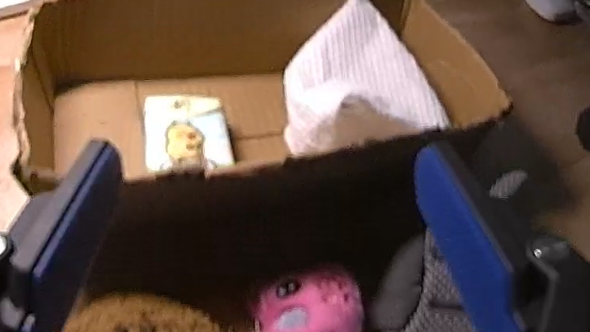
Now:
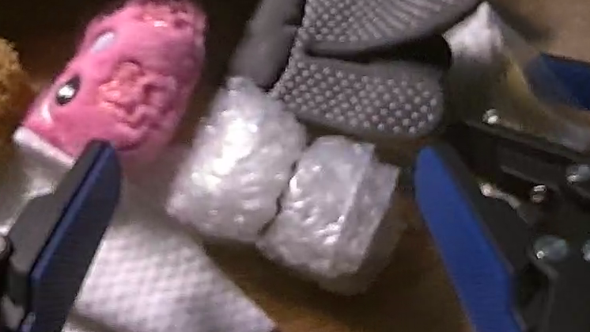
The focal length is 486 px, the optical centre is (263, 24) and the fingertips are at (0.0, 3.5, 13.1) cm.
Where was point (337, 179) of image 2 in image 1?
out of view
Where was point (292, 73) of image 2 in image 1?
[421, 320]
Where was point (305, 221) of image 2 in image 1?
out of view
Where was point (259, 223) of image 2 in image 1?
out of view
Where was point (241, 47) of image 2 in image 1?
[379, 302]
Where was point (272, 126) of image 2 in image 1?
out of view
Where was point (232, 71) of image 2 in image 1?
[372, 319]
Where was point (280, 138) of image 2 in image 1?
out of view
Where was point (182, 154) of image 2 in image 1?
out of view
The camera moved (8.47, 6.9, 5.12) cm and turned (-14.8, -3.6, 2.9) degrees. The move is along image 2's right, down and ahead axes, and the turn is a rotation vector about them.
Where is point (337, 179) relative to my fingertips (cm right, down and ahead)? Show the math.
Same point in image 1: out of view, so can't triangulate
Estimated depth ≈ 12.1 cm
Right of the camera ≈ 1.9 cm
Down from the camera ≈ 4.0 cm
From the fingertips = (right, down, depth) − fingertips = (1.9, 4.0, 12.1) − (0.0, 3.5, 13.1) = (1.9, 0.5, -1.0) cm
If I closed now, would that point be between the fingertips? yes
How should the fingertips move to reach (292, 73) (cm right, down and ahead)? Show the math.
Same point in image 1: (421, 320)
Lens distortion: too large to triangulate
Estimated depth ≈ 16.5 cm
Right of the camera = (x − centre x) × depth / focal length = (292 − 263) × 16.5 / 486 = 1.0 cm
Down from the camera = (y − centre y) × depth / focal length = (73 − 24) × 16.5 / 486 = 1.7 cm
From the fingertips = (right, down, depth) − fingertips = (1.0, 1.7, 16.5) − (0.0, 3.5, 13.1) = (1.0, -1.8, 3.4) cm
If I closed now, would that point be between the fingertips? no
